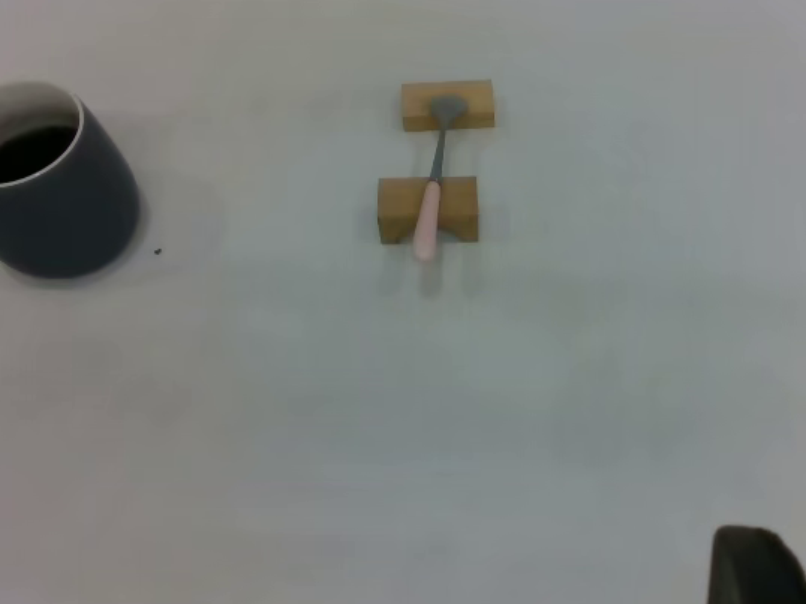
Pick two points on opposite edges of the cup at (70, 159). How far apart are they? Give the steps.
True size ≈ 10.6 cm
Opposite edges: (70, 93), (70, 278)
Size in the image = 278 - 93 = 185 px
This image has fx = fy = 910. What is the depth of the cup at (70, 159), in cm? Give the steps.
Depth = focal length · true size / size in the image = 910 · 10.6 / 185 = 52.1 cm
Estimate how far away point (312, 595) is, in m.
0.458
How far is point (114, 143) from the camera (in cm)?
59.1
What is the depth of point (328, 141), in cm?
59.1
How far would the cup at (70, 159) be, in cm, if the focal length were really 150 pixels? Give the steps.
Depth = focal length · true size / size in the image = 150 · 10.6 / 185 = 8.6 cm
